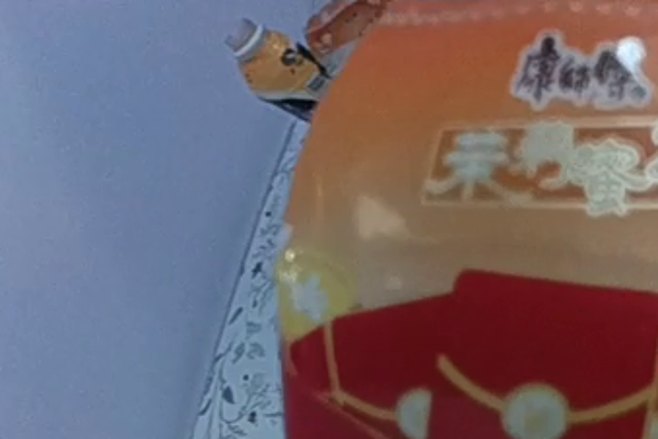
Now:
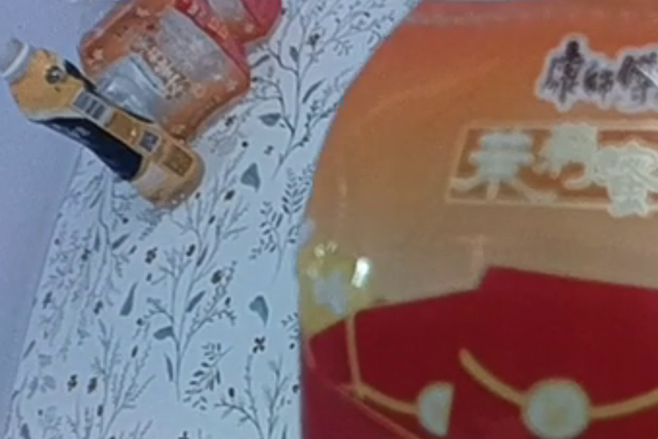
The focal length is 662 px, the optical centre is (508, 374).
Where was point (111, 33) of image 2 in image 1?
[340, 20]
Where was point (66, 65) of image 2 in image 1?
[299, 48]
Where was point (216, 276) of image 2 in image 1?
hidden
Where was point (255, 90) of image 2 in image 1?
hidden
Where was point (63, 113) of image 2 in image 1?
[296, 95]
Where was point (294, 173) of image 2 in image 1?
hidden
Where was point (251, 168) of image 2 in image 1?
hidden
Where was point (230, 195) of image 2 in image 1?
hidden
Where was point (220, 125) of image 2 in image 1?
hidden
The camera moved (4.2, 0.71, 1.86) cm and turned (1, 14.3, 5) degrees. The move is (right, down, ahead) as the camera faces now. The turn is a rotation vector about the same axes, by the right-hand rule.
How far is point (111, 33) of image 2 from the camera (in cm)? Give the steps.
In image 1: (340, 20)
Lens distortion: too large to triangulate
Estimated depth: about 44.1 cm
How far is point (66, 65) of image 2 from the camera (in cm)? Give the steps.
In image 1: (299, 48)
Lens distortion: too large to triangulate
Estimated depth: about 39.5 cm
